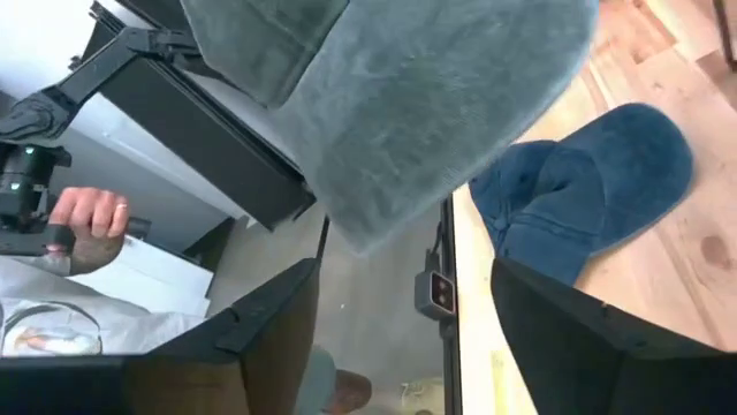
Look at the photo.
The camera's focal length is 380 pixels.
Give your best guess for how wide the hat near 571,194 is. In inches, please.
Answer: Roughly 5.0 inches.
